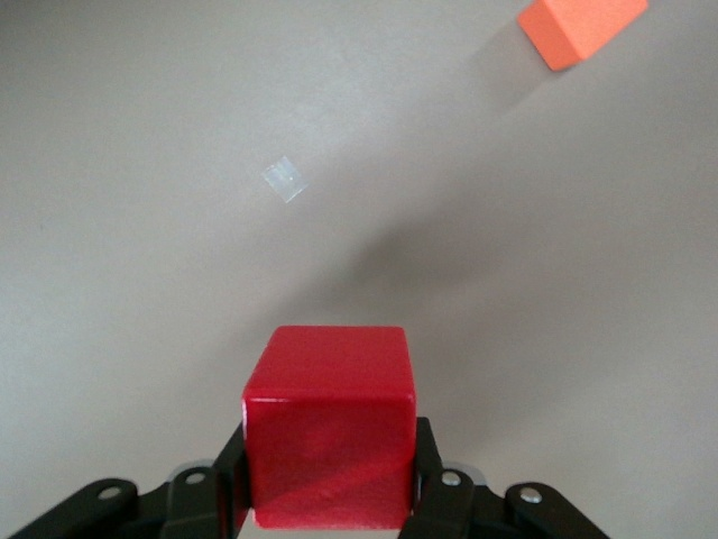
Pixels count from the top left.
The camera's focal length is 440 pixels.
Depth ordering question: the point at (65, 167) in front of the red block @ (328, 381) relative to the camera?
No
how much behind the point at (172, 204) is the point at (67, 430)
In mm, please. Number only.
55
Which of these is closer to the viewer: the point at (276, 503) or the point at (477, 69)?
point at (276, 503)
Looking at this photo, what's the depth of the point at (51, 445)? In mm, please. Number only.
407
Next, the distance between the point at (118, 349) and the red block @ (328, 381). In mm, please. Number only.
325
Taking depth into account, what's the distance between the point at (477, 69) and the point at (65, 167)? In mm, please. Number only.
327
Would the point at (118, 349) be more than 220 millimeters from the camera in this shot?
Yes
